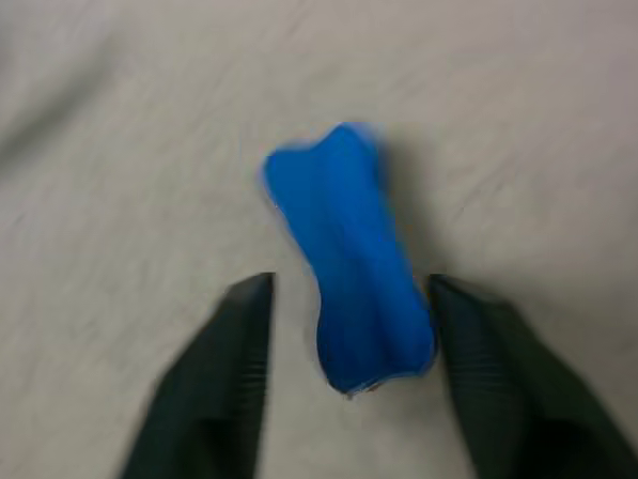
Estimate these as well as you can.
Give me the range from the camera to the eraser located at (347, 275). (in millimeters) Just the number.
111
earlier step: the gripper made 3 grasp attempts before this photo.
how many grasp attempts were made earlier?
there were 3 grasp attempts made earlier.
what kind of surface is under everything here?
it's a plain, light greyish-beige surface that looks a bit blurry.
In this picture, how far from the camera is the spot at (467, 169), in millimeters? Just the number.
138
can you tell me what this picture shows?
a blurry close-up of a small blue bone-shaped object on a pale surface, with two dark gripper fingers at the bottom edge.
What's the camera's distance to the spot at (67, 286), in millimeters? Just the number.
158
